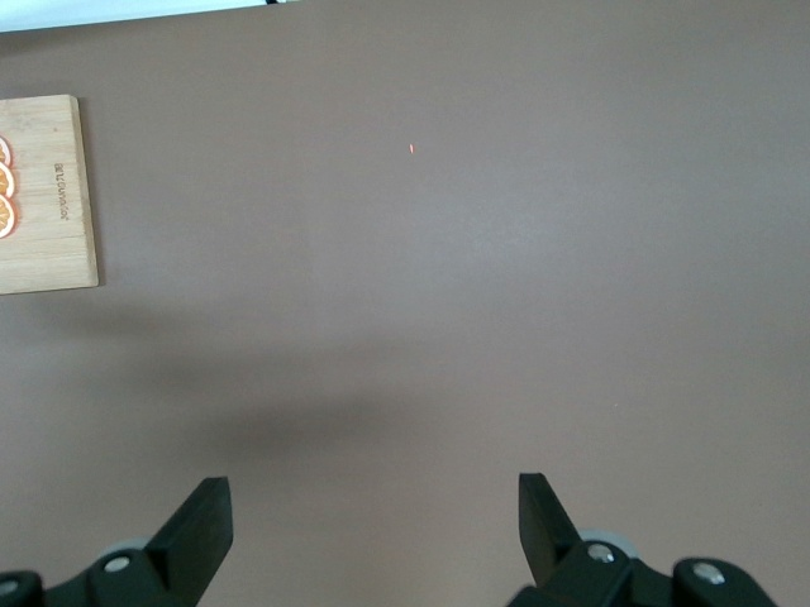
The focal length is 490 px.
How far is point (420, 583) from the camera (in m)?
0.65
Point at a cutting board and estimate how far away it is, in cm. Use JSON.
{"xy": [46, 224], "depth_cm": 61.1}
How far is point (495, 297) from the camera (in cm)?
62.6
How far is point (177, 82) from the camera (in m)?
0.62
